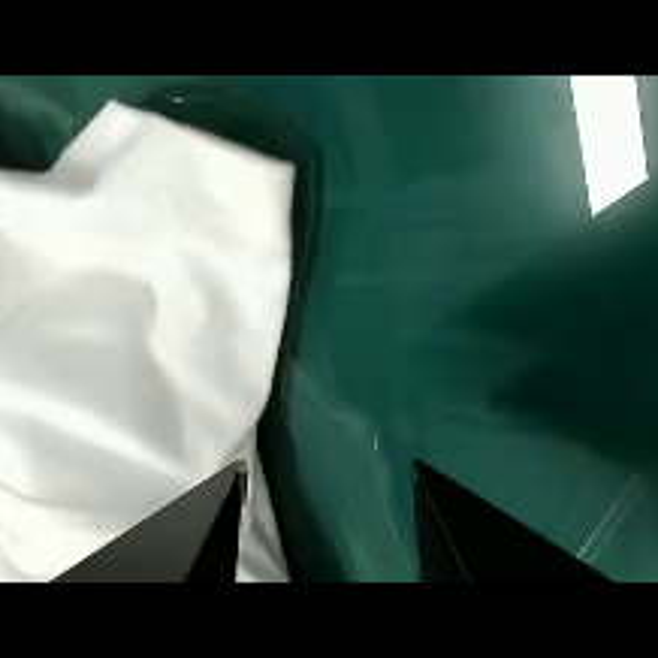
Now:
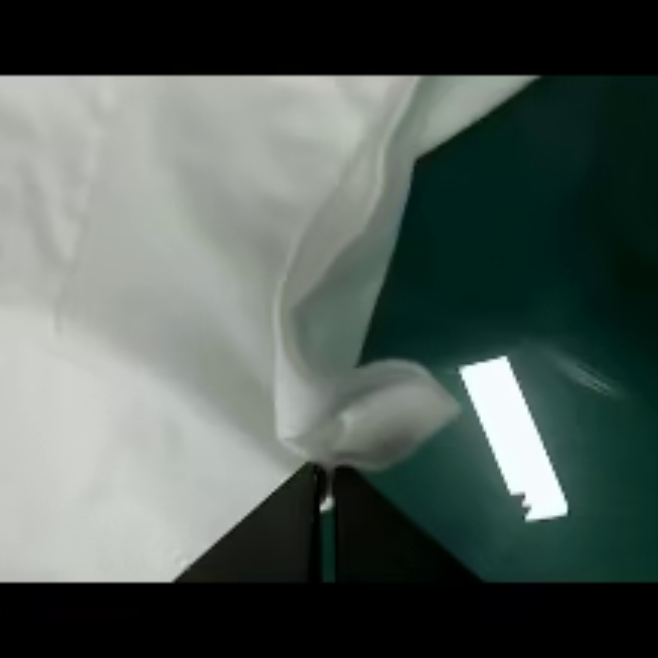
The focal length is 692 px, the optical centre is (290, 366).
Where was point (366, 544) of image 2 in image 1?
on the gripper
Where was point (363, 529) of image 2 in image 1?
on the gripper
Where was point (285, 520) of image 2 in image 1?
on the gripper
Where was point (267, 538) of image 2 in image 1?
on the gripper
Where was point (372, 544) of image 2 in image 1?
on the gripper
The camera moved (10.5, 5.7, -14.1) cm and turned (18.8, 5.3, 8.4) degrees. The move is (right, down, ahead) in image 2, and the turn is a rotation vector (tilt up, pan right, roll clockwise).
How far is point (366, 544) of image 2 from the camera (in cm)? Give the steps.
In image 1: it moves with the camera, so can't triangulate
Estimated depth ≈ 14.0 cm
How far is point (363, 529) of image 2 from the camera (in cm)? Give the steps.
In image 1: it moves with the camera, so can't triangulate
Estimated depth ≈ 14.7 cm
